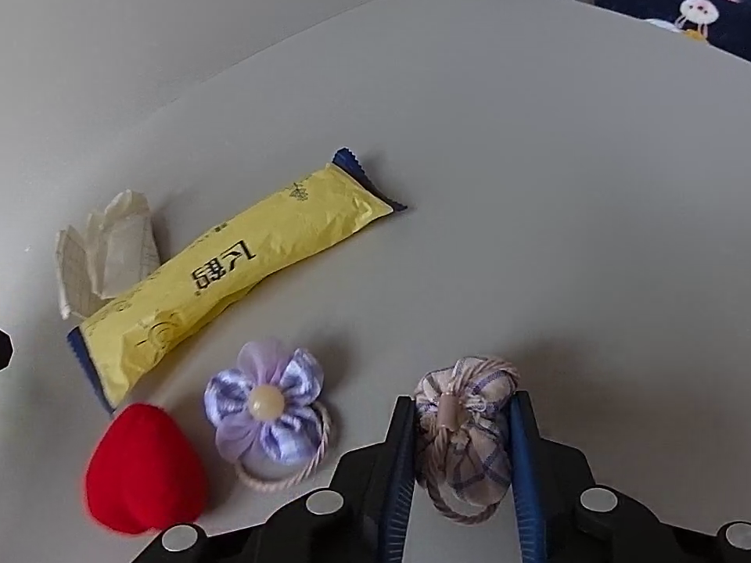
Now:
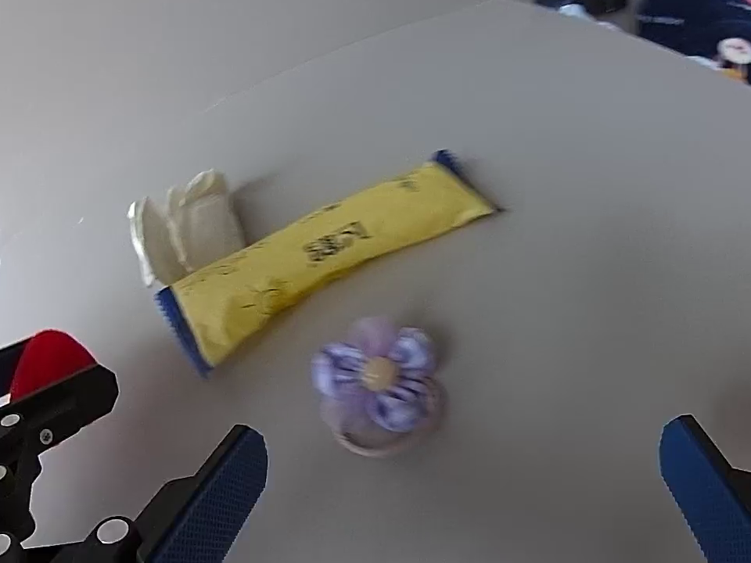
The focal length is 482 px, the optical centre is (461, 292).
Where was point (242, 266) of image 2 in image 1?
[135, 300]
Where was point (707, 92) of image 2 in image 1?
[657, 56]
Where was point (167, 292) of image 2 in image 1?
[77, 332]
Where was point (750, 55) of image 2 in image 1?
[712, 15]
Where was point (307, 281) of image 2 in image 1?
[200, 310]
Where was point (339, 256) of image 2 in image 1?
[225, 280]
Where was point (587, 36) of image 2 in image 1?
[530, 8]
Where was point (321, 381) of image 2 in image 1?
[213, 413]
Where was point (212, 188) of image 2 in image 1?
[129, 210]
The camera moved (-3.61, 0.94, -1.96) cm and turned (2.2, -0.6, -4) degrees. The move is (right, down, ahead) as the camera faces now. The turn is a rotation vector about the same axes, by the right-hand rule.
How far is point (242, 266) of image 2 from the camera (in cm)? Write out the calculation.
In image 1: (135, 300)
Lens distortion: too large to triangulate
Depth: about 17.5 cm
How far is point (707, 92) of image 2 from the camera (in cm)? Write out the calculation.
In image 1: (657, 56)
Lens distortion: too large to triangulate
Depth: about 28.8 cm
